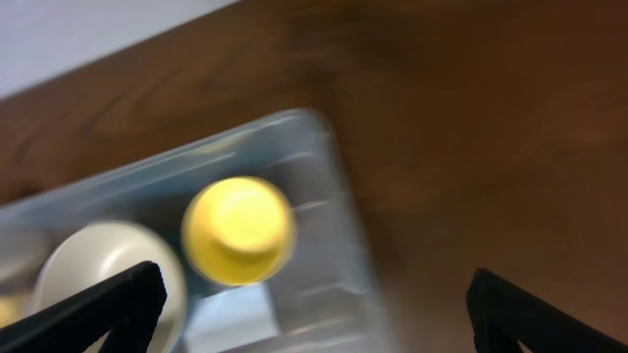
Straight-line range from the fingertips to the container at (x=278, y=148): 11 inches.
